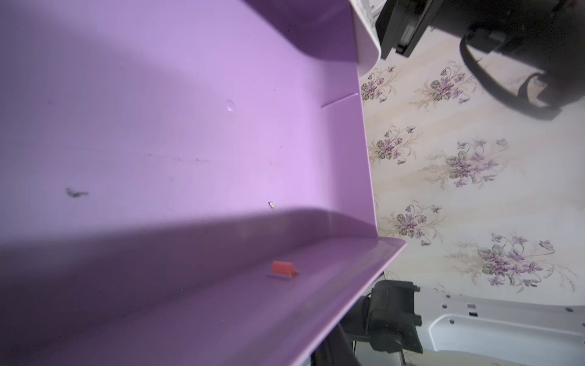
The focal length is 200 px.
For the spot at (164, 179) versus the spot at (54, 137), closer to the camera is the spot at (54, 137).
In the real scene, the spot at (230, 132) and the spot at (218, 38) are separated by 4.4 cm, point to point.
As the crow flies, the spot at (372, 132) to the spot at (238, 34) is 68.9 cm.
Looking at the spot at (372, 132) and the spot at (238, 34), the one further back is the spot at (372, 132).
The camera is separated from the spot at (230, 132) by 10.7 cm.
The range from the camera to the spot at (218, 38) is 10.3 cm.
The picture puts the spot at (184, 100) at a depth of 9.0 cm.
